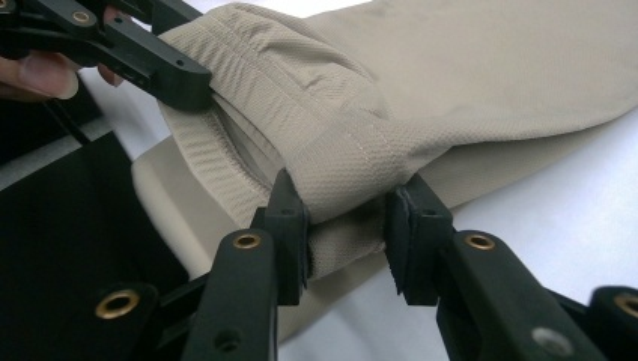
- real distance the spot at pixel (253, 116) to the spot at pixel (136, 45): 6 centimeters
- camera depth of the spot at pixel (360, 266): 13 centimeters
- the spot at pixel (413, 53) range from camera: 20 centimeters
